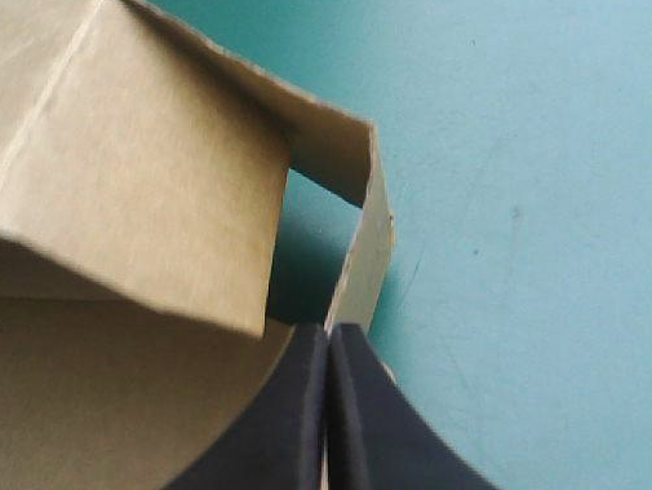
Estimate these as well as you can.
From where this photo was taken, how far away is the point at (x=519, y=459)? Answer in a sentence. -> It's roughly 341 mm from the lens.
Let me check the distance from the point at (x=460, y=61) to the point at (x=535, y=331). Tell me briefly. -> Best guess: 208 mm.
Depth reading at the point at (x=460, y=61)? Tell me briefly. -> Maybe 464 mm.
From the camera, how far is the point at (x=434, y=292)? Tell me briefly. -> 387 mm from the camera.
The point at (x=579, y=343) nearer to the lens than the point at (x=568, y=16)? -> yes
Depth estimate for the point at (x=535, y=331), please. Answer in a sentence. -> The point at (x=535, y=331) sits about 370 mm away.
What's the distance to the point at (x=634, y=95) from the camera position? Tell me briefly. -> 432 mm or so.
